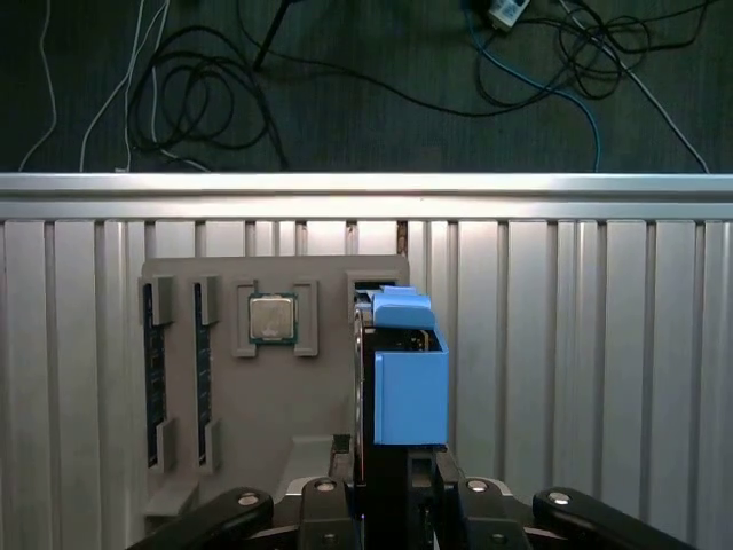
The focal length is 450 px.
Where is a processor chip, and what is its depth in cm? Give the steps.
Position in the image: (270, 309)
Endpoints: (272, 295), (272, 343)
Size in the image = 343 − 295 = 48 px
Actual size ≈ 3.6 cm
Depth = focal length × actual size / size in the image = 450 × 3.6 / 48 = 33.8 cm
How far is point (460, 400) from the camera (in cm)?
36.3
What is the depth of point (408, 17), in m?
1.181
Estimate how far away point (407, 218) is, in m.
0.359
